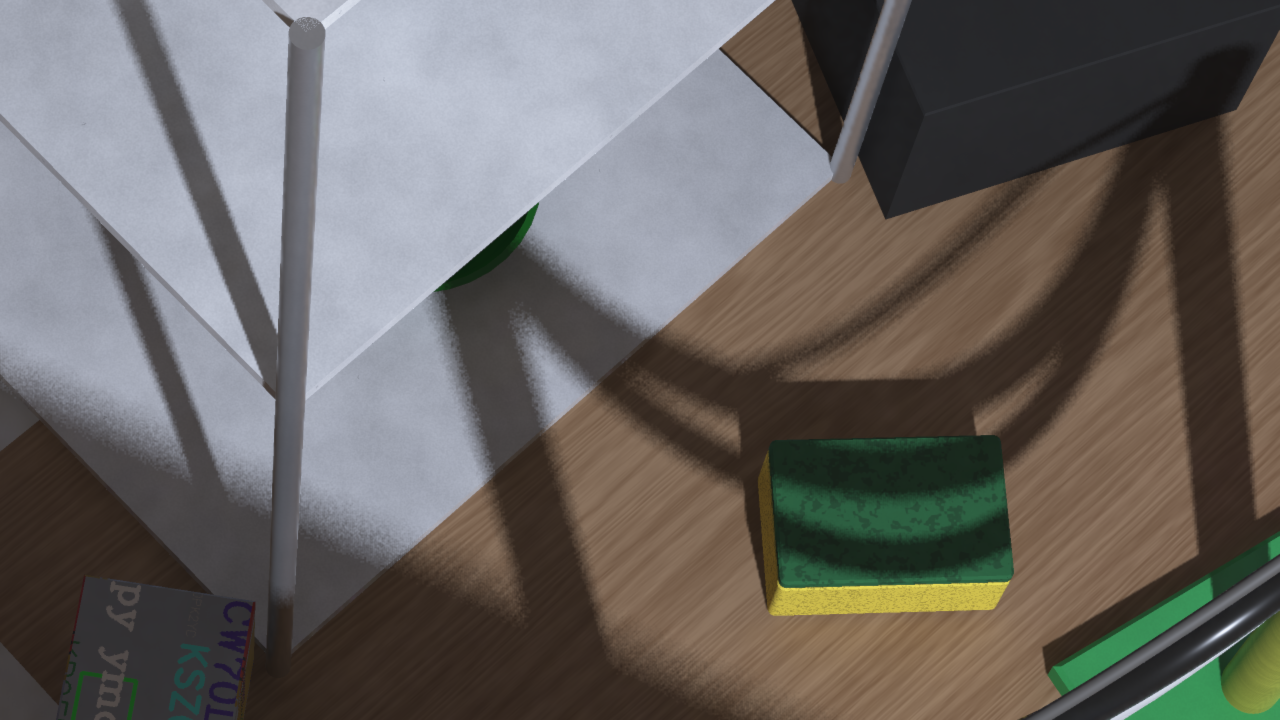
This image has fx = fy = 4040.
Operator: Please report the distance between the lens and pixel 590,237.
(A) 11 feet
(B) 5 feet
Robot: B
Operator: what is distance between pixel 244,161 and the sponge at pixel 884,525
(in feet) A rough figure will do.
Robot: 1 foot
Operator: Depth estimate for the sponge at pixel 884,525, please.
(A) 5 feet
(B) 1 foot
(C) 2 feet
(D) 3 feet
Robot: A
Operator: For this image, is pixel 758,278 less than 3 feet away from the camera?
(A) Yes
(B) No
Robot: B
